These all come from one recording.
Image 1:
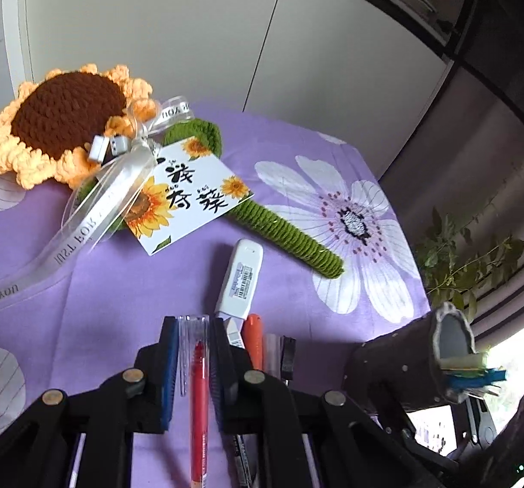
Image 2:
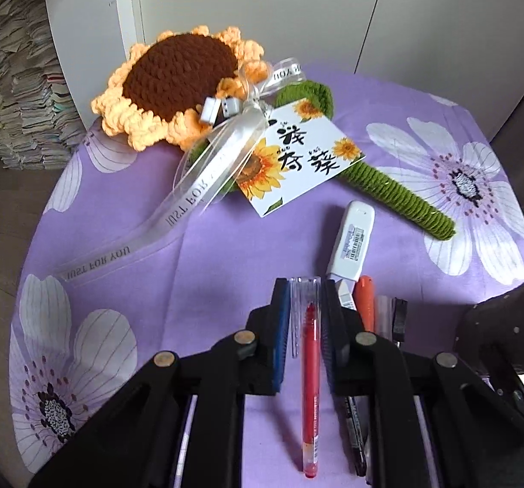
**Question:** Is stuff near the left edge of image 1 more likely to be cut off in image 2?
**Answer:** no

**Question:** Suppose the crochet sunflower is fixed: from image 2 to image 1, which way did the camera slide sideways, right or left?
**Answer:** right

